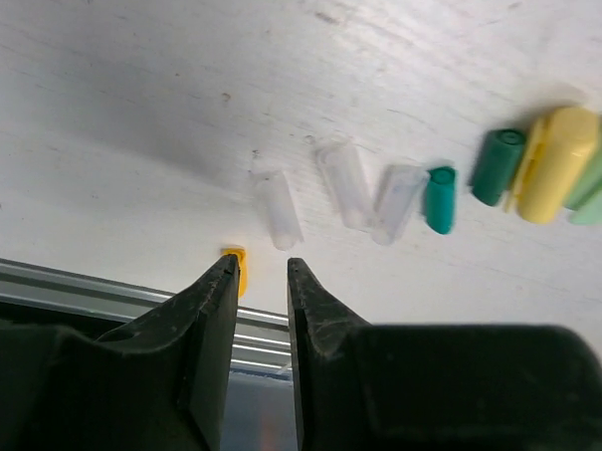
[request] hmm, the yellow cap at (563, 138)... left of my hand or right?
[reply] Right.
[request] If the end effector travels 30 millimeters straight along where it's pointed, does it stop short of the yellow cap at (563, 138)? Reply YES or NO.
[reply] NO.
